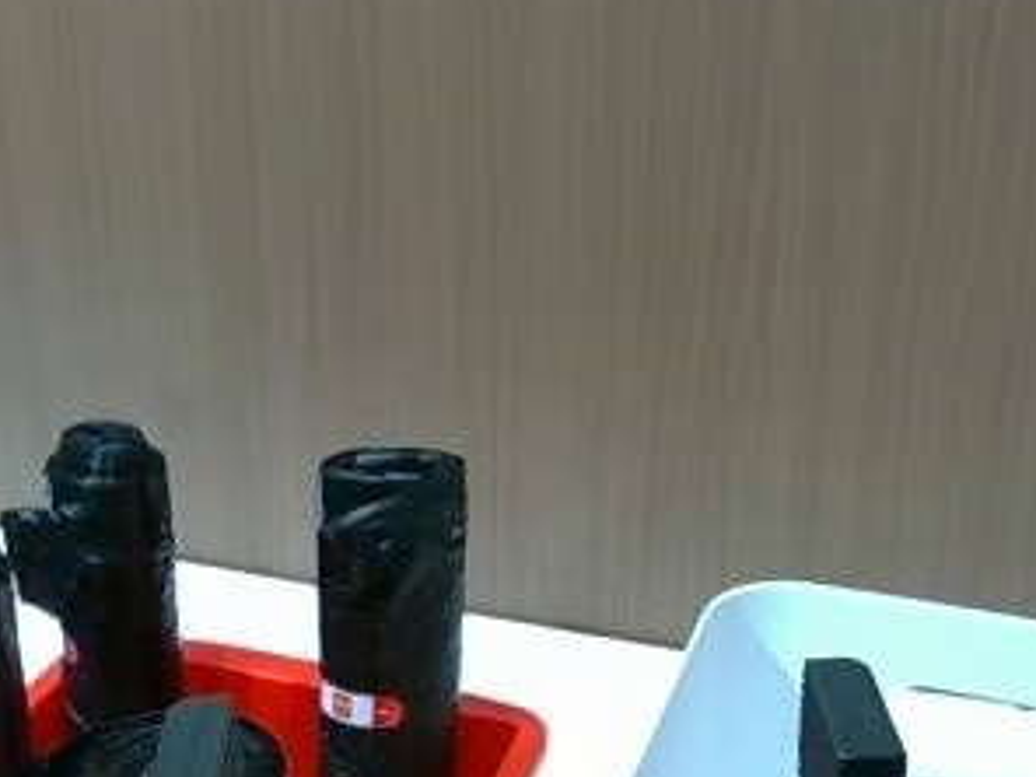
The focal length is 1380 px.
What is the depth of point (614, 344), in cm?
59.4
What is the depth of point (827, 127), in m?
0.54
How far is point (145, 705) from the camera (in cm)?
46.0
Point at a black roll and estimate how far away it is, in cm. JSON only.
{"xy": [393, 533], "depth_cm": 41.0}
